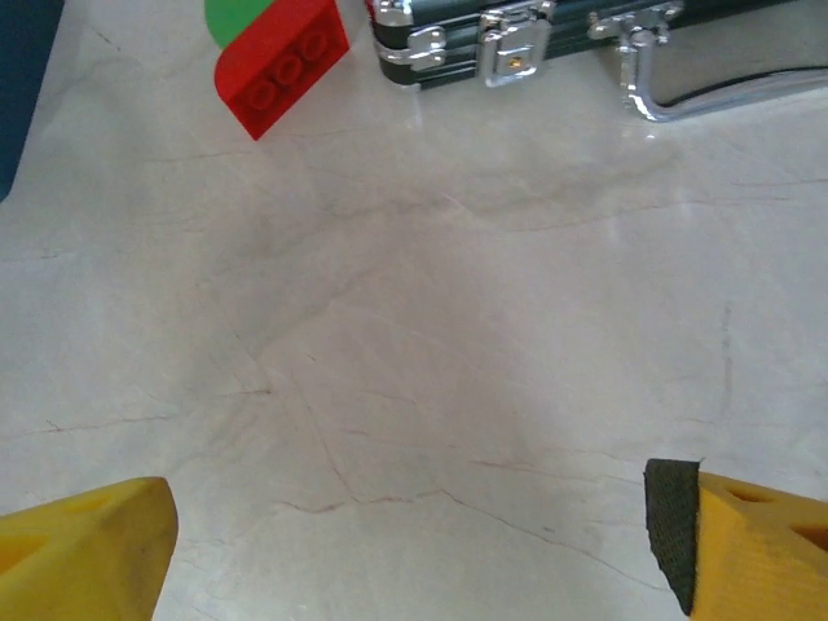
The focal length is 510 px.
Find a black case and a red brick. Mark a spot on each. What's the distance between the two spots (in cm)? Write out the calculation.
Black case: pixel (440, 26), depth ≈ 18.3 cm
Red brick: pixel (278, 58), depth ≈ 21.1 cm
Offset in the image plane ≈ 6.6 cm
Depth offset = 21.1 - 18.3 = 2.8 cm
Total distance = √(offset in the image plane² + depth offset²) = √(6.6² + 2.8²) = 7.2 cm
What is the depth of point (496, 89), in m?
0.230
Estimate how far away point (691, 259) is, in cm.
20.8
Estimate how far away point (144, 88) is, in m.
0.248
